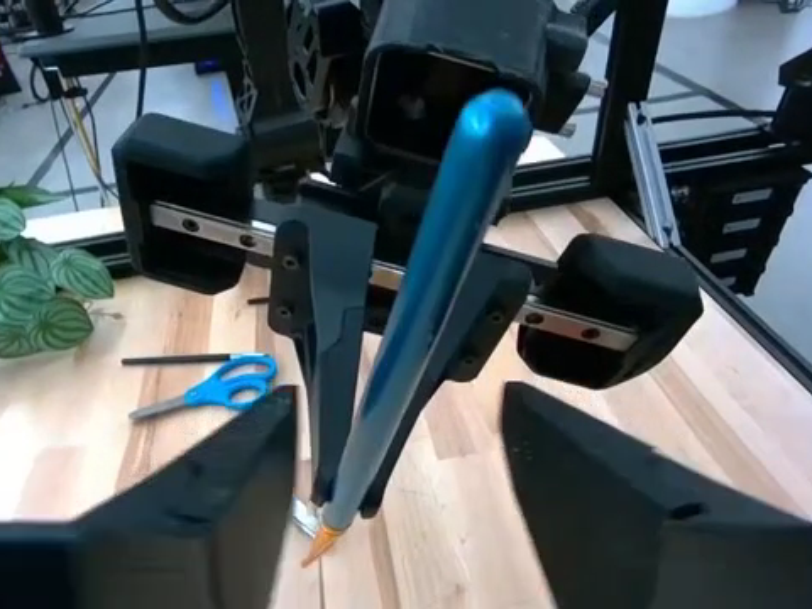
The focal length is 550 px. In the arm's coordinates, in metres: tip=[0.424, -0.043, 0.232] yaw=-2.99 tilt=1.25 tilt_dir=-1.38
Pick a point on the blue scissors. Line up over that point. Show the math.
Blue scissors: at (217, 389)
Going straight down, the gripper lands: below the picture
Error right in the picture ≈ -0.153 m
Error up in the picture ≈ 0.238 m
Picture right, in the arm's axes = (cos(yaw), sin(yaw)) = (cos(-2.99), sin(-2.99)) = (-0.989, -0.151)
Picture up, in the arm's axes = (-sin(yaw), cos(yaw)) = (0.151, -0.989)
Move = error right × picture right + error up × picture up = -0.153 × (-0.989, -0.151) + 0.238 × (0.151, -0.989) = (0.187, -0.212) m
Goal = tip + move = (0.424, -0.043) + (0.187, -0.212) = (0.611, -0.255) m
Distance to move = √(0.187² + (-0.212)²) = 0.283 m
Lined up before moving (within 0.02 m)? 0.283 ≥ 0.02, so no
